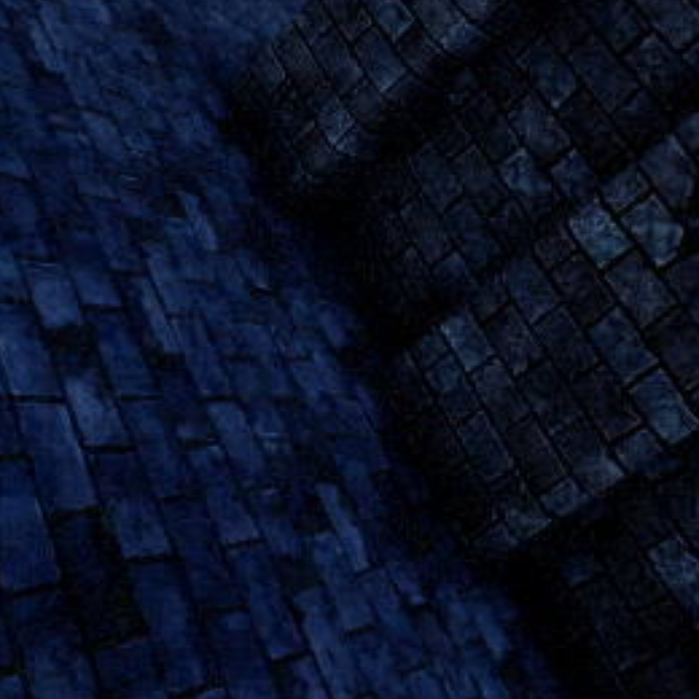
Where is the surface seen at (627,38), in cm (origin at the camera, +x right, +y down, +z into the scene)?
(124, -139, 369)

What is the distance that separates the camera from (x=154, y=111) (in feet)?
13.6

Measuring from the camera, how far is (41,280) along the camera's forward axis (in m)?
2.93

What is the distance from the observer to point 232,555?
111 inches

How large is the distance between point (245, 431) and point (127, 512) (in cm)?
68

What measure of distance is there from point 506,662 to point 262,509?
1.24 m

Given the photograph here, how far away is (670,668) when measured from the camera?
10.6 feet

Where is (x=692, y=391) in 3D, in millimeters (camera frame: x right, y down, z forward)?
(1294, 148, 3212)

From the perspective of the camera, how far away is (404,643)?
314 centimetres

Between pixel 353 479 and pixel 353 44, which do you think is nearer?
pixel 353 479

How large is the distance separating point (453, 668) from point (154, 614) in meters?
1.28

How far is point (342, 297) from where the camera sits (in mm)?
4367

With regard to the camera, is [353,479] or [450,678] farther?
[353,479]

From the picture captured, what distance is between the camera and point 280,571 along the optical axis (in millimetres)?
2918

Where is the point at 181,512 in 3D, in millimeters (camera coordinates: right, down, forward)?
(-520, 498, 2763)

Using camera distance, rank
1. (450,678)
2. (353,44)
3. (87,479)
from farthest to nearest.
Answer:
(353,44), (450,678), (87,479)

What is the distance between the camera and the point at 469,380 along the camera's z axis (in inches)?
149

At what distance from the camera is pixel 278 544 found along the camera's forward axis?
2983 mm

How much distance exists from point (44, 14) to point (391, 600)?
3.03 m

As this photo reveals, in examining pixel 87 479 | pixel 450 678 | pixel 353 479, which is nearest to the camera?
pixel 87 479

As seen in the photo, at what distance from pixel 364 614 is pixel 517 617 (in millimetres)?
968

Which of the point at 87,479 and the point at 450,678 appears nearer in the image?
the point at 87,479

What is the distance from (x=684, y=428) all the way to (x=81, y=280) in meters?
2.29
